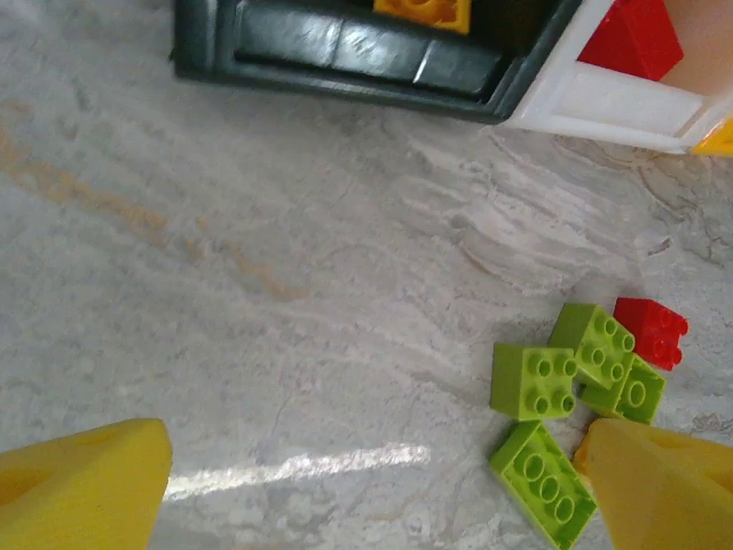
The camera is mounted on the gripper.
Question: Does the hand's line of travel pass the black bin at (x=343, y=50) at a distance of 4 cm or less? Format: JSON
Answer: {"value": false}

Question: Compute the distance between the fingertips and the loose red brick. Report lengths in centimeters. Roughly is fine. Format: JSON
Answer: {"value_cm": 20}

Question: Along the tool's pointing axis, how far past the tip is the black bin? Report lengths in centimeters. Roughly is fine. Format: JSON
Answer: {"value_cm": 8}

